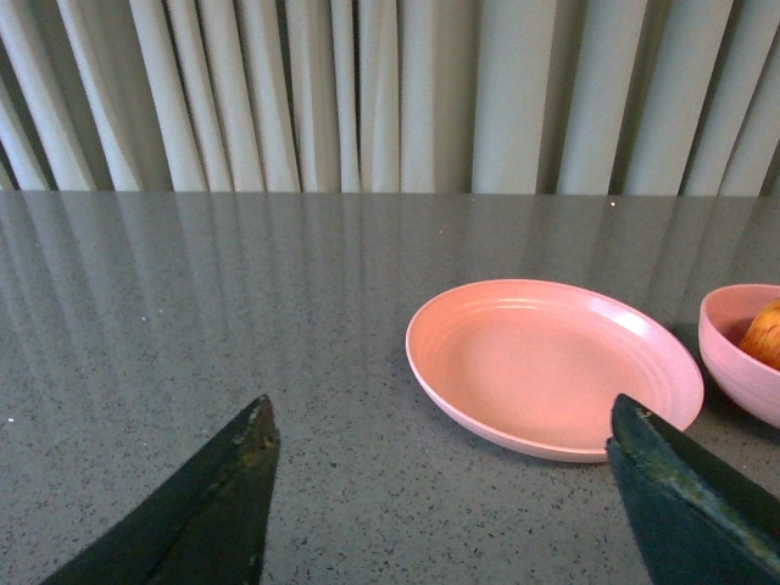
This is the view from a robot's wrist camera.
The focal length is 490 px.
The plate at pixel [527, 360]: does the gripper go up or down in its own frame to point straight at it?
down
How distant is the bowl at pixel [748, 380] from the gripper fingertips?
27 centimetres
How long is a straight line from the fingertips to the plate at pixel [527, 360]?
28 centimetres
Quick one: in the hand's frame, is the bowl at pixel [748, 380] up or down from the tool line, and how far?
11 centimetres down
